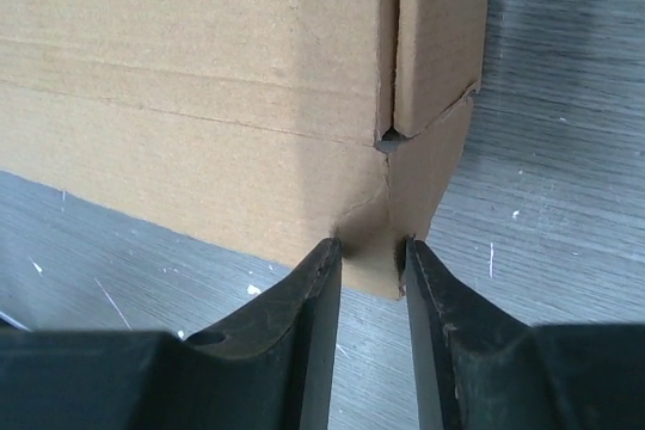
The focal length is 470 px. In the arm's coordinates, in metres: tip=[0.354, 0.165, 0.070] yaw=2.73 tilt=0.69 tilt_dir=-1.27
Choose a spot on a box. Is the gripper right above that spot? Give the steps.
Box: at (245, 73)
Spot straight below the gripper: (368, 245)
Error right in the image ≈ -0.037 m
Error up in the image ≈ 0.053 m
Image right, in the arm's axes = (cos(yaw), sin(yaw)) = (cos(2.73), sin(2.73)) = (-0.916, 0.400)
Image up, in the arm's axes = (-sin(yaw), cos(yaw)) = (-0.400, -0.916)
Move = error right × image right + error up × image up = -0.037 × (-0.916, 0.400) + 0.053 × (-0.400, -0.916) = (0.013, -0.063) m
New position = tip + move = (0.354, 0.165) + (0.013, -0.063) = (0.367, 0.102) m
Distance to move = √(0.013² + (-0.063)²) = 0.064 m
Lined up (within 0.02 m)? 0.064 ≥ 0.02, so no
